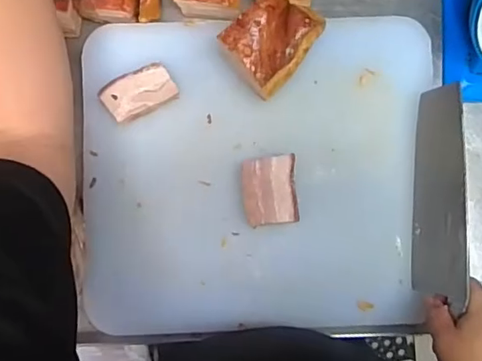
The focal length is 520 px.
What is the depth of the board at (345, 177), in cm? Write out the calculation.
Opposite edges: (83, 177), (413, 177)
True size ≈ 36.5 cm
Size in pixels = 413 − 83 = 330 px
Depth = focal length × true size ÷ size in pixels = 520 × 36.5 ÷ 330 = 57.5 cm
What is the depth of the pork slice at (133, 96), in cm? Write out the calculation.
Opposite edges: (106, 109), (169, 73)
True size ≈ 7.9 cm
Size in pixels = √((169 − 106)² + (109 − 73)²) = 73 px
Depth = focal length × true size ÷ size in pixels = 520 × 7.9 ÷ 73 = 56.3 cm
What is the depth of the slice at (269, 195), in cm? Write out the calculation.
Opposite edges: (269, 156), (269, 224)
True size ≈ 7.5 cm
Size in pixels = 224 − 156 = 68 px
Depth = focal length × true size ÷ size in pixels = 520 × 7.5 ÷ 68 = 57.4 cm
